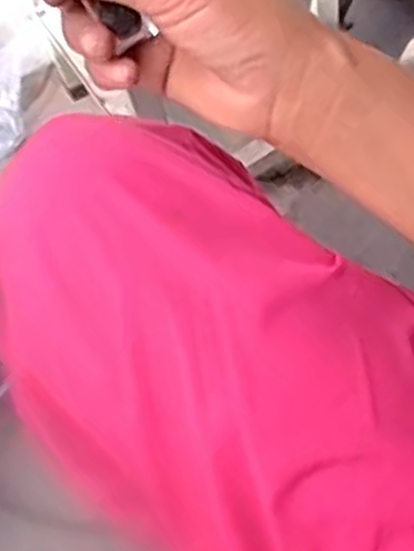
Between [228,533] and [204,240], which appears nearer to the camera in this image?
[204,240]

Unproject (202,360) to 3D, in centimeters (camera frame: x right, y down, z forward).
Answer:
(-0.1, 3.9, 39.8)

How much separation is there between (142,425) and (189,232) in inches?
3.65

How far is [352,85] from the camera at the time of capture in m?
0.338

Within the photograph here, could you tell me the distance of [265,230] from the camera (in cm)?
40.1

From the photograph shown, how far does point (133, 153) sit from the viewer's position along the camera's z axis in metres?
0.390

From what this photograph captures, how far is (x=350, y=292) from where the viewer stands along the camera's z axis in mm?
410

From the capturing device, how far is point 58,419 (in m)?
0.455

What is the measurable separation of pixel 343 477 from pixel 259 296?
102mm

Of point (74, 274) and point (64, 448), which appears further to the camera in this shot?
point (64, 448)

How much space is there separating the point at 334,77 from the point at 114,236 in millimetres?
121

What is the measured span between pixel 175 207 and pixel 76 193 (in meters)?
0.045

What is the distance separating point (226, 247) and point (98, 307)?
0.208ft

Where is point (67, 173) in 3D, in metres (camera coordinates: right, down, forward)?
(-0.061, -0.045, 0.379)

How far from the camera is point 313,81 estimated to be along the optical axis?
33.6cm

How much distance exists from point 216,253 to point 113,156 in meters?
0.064

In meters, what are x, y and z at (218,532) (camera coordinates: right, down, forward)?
(0.006, 0.126, 0.435)

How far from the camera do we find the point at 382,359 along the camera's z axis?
0.416m

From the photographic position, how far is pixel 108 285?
0.387 meters

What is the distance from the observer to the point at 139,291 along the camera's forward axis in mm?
389
